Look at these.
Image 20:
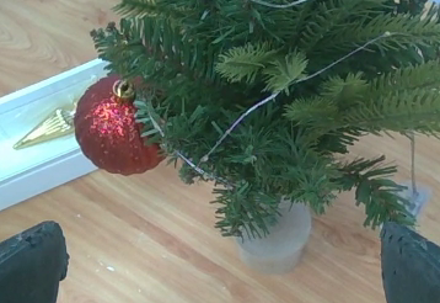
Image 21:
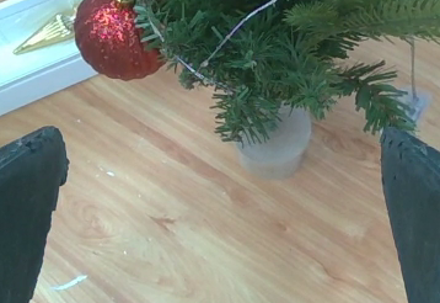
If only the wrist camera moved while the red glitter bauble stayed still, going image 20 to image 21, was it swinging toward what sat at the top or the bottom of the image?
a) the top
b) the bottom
b) the bottom
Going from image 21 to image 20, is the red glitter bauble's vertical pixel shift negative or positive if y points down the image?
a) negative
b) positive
b) positive
